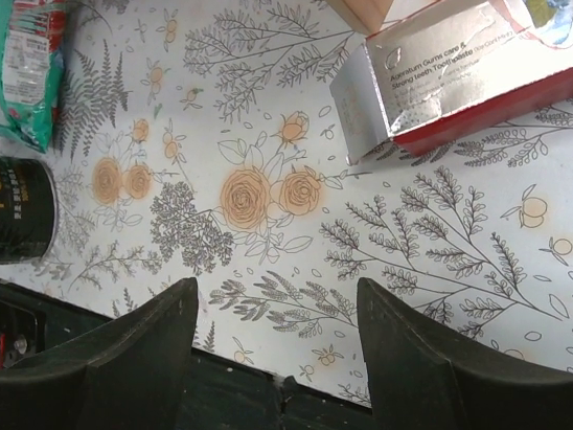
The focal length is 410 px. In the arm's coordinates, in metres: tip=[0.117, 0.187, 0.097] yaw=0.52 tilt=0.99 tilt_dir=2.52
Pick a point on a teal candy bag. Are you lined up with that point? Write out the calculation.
Teal candy bag: at (22, 17)
Where the gripper would land if lowered straight down: (365, 270)
Gap right in the picture ~ -0.293 m
Gap up in the picture ~ 0.205 m
Picture right, in the arm's axes = (cos(yaw), sin(yaw)) = (cos(0.52), sin(0.52)) = (0.868, 0.497)
Picture up, in the arm's axes = (-sin(yaw), cos(yaw)) = (-0.497, 0.868)
Move = gap right * picture right + gap up * picture up = -0.293 * (0.868, 0.497) + 0.205 * (-0.497, 0.868) = (-0.356, 0.032) m
Target = tip + move = (0.117, 0.187) + (-0.356, 0.032) = (-0.239, 0.219) m
Length of the move = sqrt((-0.356)**2 + 0.032**2) = 0.357 m
Lined up (within 0.02 m)? 0.357 >= 0.02, so no
